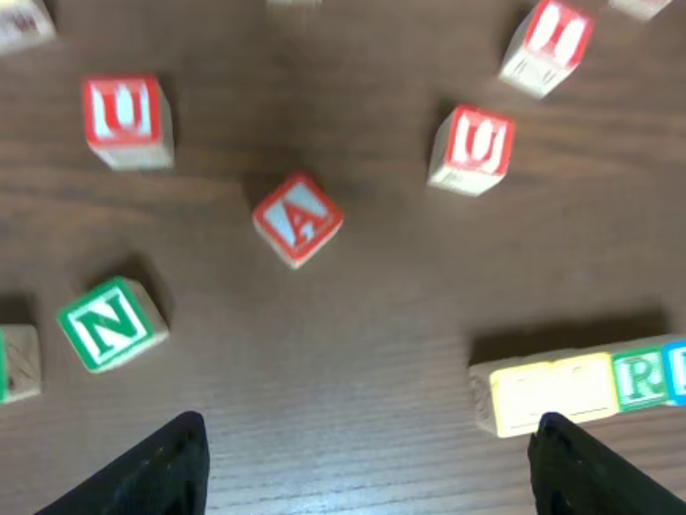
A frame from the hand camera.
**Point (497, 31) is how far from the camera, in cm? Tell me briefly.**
The distance between the lens and point (497, 31) is 28.1cm.

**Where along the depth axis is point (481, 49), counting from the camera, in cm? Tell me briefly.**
The distance from the camera to point (481, 49) is 27.9cm.

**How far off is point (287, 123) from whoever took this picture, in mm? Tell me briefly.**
The estimated depth of point (287, 123) from the camera is 260mm.

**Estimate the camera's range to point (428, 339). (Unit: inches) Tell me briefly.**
The depth of point (428, 339) is 10.0in.

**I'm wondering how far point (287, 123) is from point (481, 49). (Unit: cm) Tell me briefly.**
Taking depth into account, point (481, 49) and point (287, 123) are 11.7cm apart.

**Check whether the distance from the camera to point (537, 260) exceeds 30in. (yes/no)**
No

